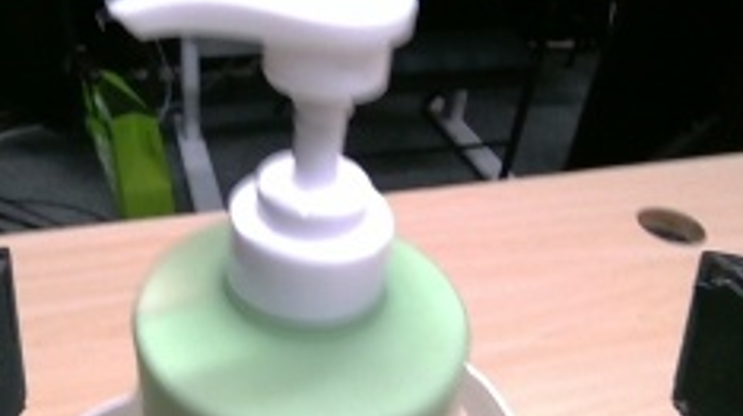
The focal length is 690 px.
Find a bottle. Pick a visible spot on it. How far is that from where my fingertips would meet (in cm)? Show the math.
Where the fingertips would meet: at (344, 284), depth: about 11.4 cm
Bottle: at (303, 322), depth: about 14.3 cm
Forward = object depth - fingertip depth = 14.3 - 11.4 = 2.9 cm
Right of the fingertips: about -0.6 cm
Down from the fingertips: about 1.0 cm
Total distance = sqrt(forward^2 + right^2 + down^2) = sqrt(2.9^2 + (-0.6)^2 + 1.0^2) = 3.1 cm
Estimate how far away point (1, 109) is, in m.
1.854
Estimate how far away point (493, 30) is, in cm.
144.3
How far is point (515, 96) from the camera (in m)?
2.078
